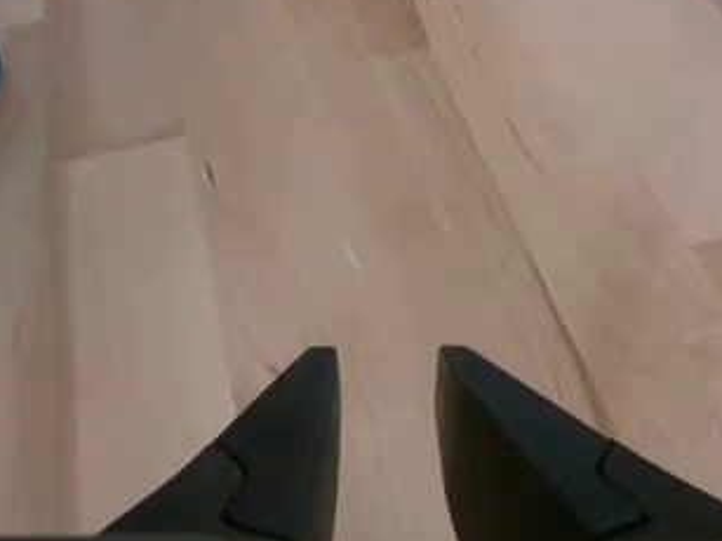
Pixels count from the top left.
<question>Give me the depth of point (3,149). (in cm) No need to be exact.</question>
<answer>25 cm</answer>
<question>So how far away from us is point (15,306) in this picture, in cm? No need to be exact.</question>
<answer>21 cm</answer>
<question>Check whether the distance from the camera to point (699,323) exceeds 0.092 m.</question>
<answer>Yes</answer>
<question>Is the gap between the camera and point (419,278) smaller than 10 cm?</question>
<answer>No</answer>
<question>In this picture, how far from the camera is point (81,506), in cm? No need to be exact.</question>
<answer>18 cm</answer>
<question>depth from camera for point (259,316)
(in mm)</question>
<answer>213 mm</answer>
